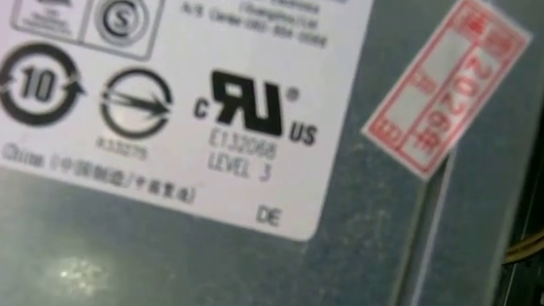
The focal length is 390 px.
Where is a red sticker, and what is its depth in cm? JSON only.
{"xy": [450, 80], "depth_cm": 3.2}
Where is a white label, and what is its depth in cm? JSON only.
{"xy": [141, 65], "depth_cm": 3.1}
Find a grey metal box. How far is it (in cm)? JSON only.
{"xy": [191, 300], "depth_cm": 3.2}
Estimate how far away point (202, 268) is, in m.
0.032
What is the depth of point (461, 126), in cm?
3.2
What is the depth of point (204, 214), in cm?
3.2
